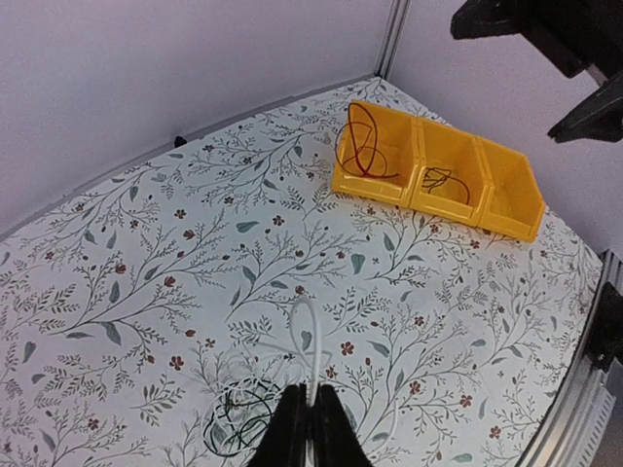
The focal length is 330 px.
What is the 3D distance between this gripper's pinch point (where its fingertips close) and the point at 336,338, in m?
0.296

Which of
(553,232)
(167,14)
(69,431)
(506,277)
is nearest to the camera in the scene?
(69,431)

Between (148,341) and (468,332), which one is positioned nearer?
(148,341)

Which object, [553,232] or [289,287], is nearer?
[289,287]

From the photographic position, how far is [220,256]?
16.63 inches

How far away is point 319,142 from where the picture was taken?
582 mm

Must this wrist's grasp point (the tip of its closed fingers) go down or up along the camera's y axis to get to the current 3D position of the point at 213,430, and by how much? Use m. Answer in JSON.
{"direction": "down", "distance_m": 0.160}

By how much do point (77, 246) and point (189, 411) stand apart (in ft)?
0.916

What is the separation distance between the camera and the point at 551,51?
0.155 m

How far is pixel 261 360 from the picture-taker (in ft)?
1.151

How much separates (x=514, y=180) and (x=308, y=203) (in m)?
0.406

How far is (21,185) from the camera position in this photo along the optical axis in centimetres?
38.5

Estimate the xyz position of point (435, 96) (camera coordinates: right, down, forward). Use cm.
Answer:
(31.8, -33.1, 74.5)

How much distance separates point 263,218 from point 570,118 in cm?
40.1

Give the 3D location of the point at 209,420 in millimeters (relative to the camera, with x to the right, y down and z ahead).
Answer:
(-105, 204, 302)

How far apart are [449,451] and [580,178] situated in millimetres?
608

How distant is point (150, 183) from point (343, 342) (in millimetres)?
370

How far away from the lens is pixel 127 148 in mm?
499

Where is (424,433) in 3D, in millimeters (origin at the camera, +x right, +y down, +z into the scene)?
(134, 235, 316)

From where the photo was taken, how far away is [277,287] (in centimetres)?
40.8

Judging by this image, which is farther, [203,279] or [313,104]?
[313,104]

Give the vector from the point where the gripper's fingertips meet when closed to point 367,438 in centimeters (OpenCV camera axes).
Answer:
(6.4, 17.7, 21.6)

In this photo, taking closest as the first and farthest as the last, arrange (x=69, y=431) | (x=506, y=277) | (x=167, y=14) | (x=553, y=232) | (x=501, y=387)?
1. (x=69, y=431)
2. (x=501, y=387)
3. (x=167, y=14)
4. (x=506, y=277)
5. (x=553, y=232)

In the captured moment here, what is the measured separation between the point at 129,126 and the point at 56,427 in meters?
0.453

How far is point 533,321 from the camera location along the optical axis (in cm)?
41.7

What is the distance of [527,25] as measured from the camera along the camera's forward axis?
0.160m

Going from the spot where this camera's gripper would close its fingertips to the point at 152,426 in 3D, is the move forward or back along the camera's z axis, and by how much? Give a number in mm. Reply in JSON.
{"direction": "forward", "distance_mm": 192}
